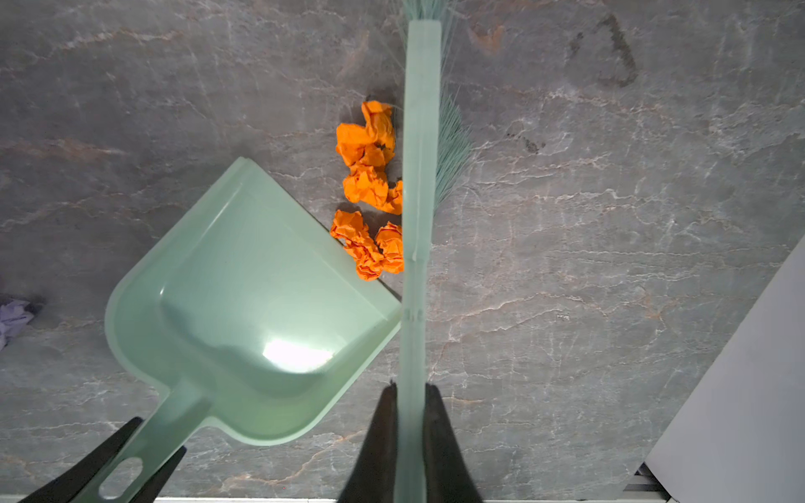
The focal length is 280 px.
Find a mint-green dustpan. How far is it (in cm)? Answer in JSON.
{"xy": [247, 322], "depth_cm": 19.7}
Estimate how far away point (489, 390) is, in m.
0.261
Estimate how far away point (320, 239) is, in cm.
19.1
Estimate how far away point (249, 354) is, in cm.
20.2
